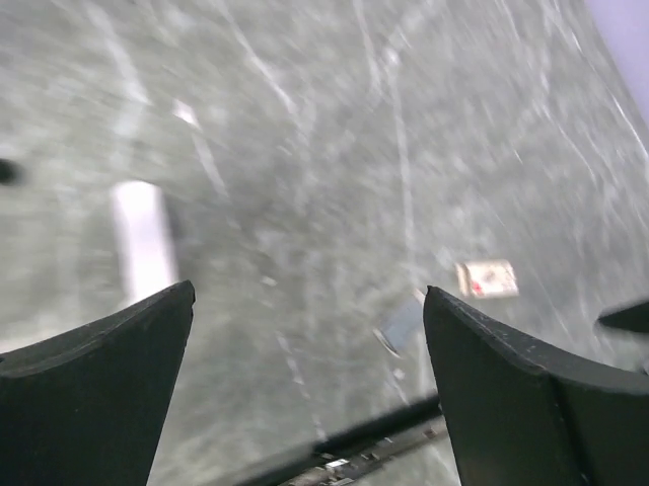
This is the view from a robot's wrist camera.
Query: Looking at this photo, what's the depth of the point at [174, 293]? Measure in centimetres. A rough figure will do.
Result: Its depth is about 13 centimetres.
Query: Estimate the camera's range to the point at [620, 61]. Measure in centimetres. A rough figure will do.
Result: Estimated at 57 centimetres.
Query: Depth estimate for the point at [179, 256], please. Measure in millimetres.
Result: It's roughly 316 millimetres from the lens.
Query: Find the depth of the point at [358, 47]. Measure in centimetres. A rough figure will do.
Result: Roughly 42 centimetres from the viewpoint.
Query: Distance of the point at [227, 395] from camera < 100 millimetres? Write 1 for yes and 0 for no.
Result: 0
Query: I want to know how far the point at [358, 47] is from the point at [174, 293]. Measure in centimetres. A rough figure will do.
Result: I'd say 38 centimetres.
